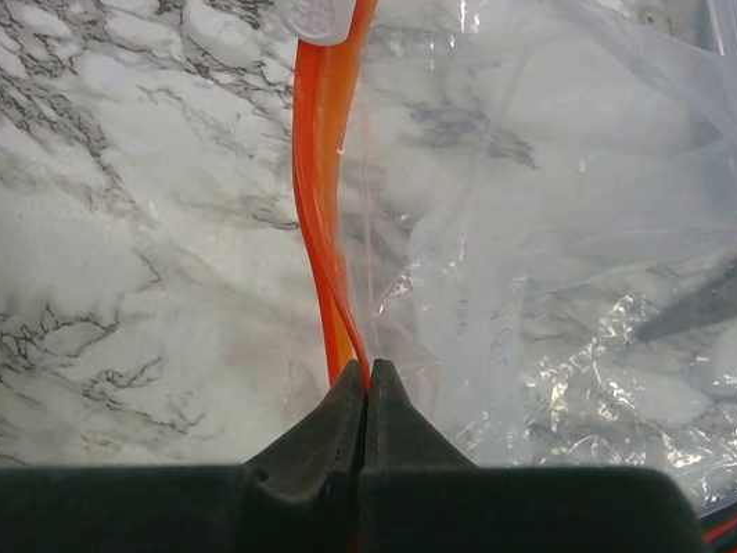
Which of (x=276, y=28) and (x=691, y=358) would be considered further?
(x=691, y=358)

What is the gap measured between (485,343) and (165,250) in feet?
0.52

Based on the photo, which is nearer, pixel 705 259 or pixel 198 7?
pixel 198 7

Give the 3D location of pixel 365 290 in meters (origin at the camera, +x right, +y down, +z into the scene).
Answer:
(-0.001, 0.007, 0.264)

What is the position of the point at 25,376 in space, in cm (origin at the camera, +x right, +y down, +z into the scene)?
(-14.7, 4.3, 23.7)

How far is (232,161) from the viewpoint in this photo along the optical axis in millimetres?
257

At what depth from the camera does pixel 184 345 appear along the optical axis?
248 millimetres

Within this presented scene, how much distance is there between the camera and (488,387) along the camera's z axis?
0.881ft

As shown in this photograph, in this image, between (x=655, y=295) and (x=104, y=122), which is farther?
(x=655, y=295)

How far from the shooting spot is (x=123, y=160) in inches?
9.81

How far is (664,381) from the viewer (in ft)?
0.93

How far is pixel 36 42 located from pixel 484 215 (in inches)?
8.54

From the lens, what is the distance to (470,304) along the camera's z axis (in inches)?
10.64

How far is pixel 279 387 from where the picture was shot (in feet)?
0.83

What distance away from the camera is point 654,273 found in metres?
0.29

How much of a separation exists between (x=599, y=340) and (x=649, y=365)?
3.3 centimetres

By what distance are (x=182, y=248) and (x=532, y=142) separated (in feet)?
0.59
